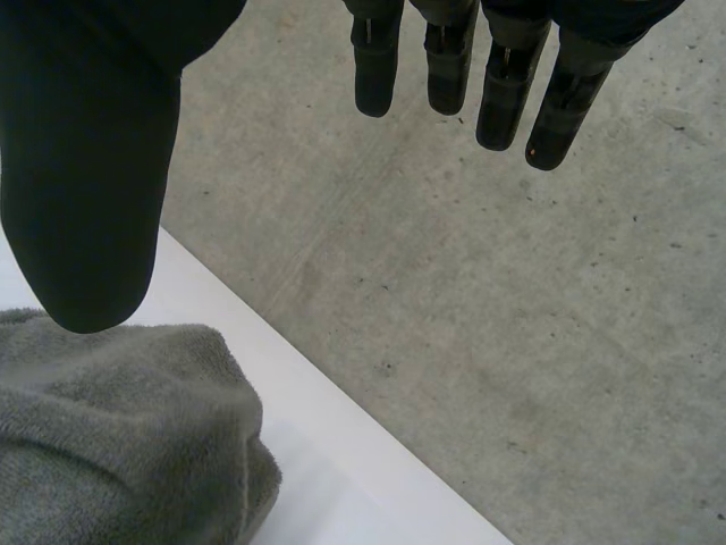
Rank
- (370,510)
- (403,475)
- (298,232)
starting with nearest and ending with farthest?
1. (370,510)
2. (403,475)
3. (298,232)

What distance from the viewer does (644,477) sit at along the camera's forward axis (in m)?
0.570

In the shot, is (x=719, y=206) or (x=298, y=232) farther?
(x=298, y=232)

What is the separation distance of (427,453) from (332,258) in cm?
32.3

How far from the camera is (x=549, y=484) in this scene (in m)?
0.605

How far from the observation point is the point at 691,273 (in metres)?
0.555

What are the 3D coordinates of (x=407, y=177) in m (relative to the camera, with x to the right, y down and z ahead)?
(0.072, -0.135, 0.661)

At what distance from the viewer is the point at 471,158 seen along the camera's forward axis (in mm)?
634

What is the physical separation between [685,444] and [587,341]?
169mm

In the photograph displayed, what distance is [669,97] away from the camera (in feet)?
1.836

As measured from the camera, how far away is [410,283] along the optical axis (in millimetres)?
661

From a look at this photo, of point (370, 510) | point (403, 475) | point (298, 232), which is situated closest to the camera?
point (370, 510)

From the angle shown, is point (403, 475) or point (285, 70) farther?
point (285, 70)

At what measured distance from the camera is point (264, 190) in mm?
731

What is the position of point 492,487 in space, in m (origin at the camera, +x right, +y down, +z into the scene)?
(0.189, 0.309, 0.627)

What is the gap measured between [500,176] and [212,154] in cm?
47.2

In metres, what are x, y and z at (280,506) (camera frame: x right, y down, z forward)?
(-0.074, 0.225, 0.420)

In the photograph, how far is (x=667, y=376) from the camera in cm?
56.2

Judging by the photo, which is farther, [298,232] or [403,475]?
[298,232]

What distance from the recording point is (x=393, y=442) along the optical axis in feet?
2.135

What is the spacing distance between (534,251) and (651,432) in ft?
0.895

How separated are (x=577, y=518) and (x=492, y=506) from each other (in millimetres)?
110

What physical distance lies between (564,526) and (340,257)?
48.6 centimetres
